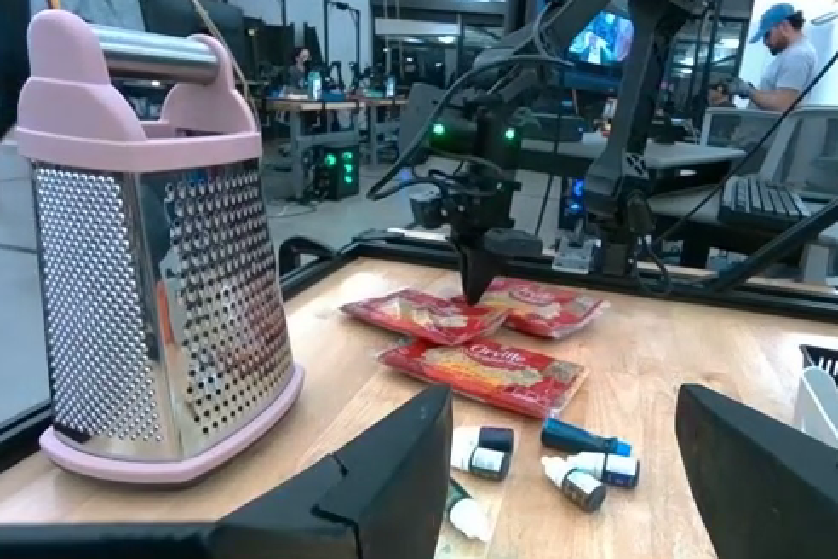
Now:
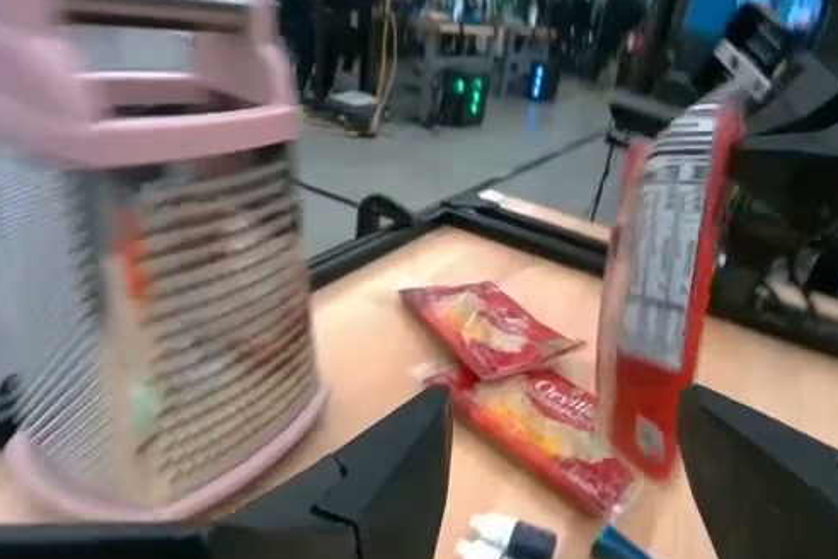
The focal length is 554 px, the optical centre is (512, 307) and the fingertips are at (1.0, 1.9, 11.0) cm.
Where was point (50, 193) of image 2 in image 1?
[100, 198]
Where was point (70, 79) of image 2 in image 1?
[121, 109]
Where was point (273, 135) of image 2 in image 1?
[250, 152]
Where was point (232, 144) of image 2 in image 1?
[227, 156]
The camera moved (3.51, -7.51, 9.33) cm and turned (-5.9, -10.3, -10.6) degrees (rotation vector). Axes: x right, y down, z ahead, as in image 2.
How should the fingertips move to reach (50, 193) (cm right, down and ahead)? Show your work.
In image 1: (100, 198)
Lens distortion: small
With the camera's turn undone = (100, 198) rotated by (5.9, 10.3, 10.6) degrees = (257, 92)
Parallax in x = 257 - 50 = 207 px
Pixels from centre = 257 - 512 = -255 px
Depth = (focal length × move right - pixels from centre × move ahead) / parallax = (554 × 3.51 - (-255) × 9.33) / 207 = (1944.54 - (-2379.15)) / 207 = 4323.69 / 207 = 20.9 cm
Right of the camera ≈ -17.7 cm
Down from the camera ≈ -4.4 cm
From the fingertips = (right, down, depth) - fingertips = (-17.7, -4.4, 20.9) - (1.0, 1.9, 11.0) = (-18.7, -6.3, 9.9) cm
Between the fingers? no
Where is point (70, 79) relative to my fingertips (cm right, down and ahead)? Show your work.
In image 1: (121, 109)
Lens distortion: small
With the camera's turn undone = (121, 109) rotated by (5.9, 10.3, 10.6) degrees = (284, 8)
Parallax in x = 284 - 70 = 214 px
Pixels from centre = 284 - 512 = -228 px
Depth = (focal length × move right - pixels from centre × move ahead) / parallax = (554 × 3.51 - (-228) × 9.33) / 214 = (1944.54 - (-2127.24)) / 214 = 4071.78 / 214 = 19.0 cm
Right of the camera ≈ -15.4 cm
Down from the camera ≈ -8.0 cm
From the fingertips = (right, down, depth) - fingertips = (-15.4, -8.0, 19.0) - (1.0, 1.9, 11.0) = (-16.4, -9.9, 8.0) cm
Between the fingers? no
